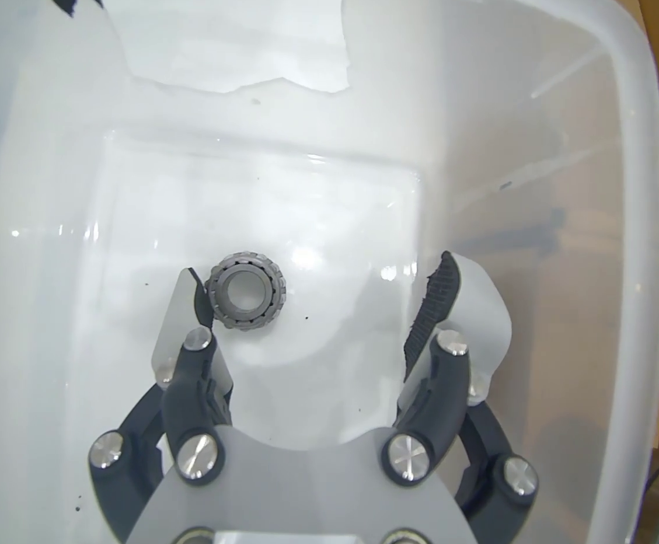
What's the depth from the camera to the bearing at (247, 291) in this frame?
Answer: 13.1 centimetres
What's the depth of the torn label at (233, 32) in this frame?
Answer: 13.9 centimetres
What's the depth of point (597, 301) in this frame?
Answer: 7.4 centimetres
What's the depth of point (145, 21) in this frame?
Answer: 13.0 centimetres
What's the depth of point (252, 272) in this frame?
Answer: 12.8 centimetres
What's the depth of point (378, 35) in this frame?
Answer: 15.2 centimetres
